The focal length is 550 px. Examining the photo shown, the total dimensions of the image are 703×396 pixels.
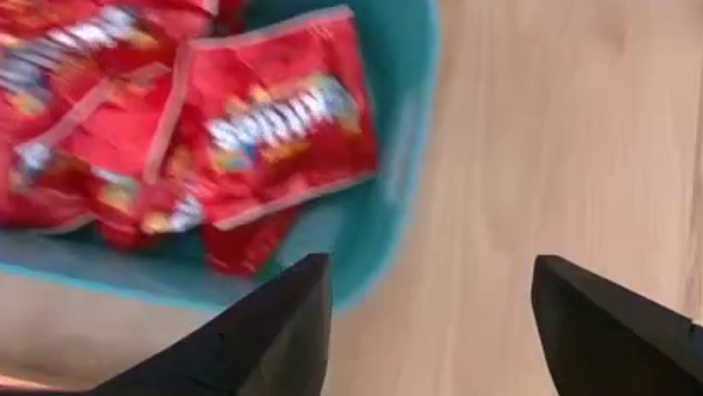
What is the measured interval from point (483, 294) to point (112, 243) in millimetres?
169

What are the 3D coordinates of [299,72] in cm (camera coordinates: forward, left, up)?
(22.6, 2.1, 5.1)

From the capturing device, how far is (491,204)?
0.905ft

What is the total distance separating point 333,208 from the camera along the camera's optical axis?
263mm

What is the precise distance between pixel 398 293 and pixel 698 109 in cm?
19.6

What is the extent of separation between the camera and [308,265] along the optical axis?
100mm

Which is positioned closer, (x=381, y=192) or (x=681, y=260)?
(x=381, y=192)

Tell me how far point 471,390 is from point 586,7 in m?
0.215

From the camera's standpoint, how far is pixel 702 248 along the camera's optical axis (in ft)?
0.908

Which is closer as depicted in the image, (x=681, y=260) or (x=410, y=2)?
(x=410, y=2)

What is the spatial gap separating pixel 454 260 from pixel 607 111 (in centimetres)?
11.8

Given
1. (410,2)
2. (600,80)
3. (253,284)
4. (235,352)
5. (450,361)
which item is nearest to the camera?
(235,352)

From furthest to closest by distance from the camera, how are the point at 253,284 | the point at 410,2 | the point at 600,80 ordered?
the point at 600,80 > the point at 253,284 > the point at 410,2

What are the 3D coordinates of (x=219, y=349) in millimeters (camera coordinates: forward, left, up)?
(69, 16, -18)

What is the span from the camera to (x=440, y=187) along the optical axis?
0.276m

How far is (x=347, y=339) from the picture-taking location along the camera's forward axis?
26.3cm

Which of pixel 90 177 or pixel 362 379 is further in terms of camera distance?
pixel 362 379

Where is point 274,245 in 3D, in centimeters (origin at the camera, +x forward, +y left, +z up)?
(24.9, 3.4, -2.1)

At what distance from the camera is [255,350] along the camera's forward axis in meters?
0.068

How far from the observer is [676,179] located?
11.11 inches

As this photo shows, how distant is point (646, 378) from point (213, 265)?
19.9cm

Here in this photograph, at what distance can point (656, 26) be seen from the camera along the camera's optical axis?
0.971 feet
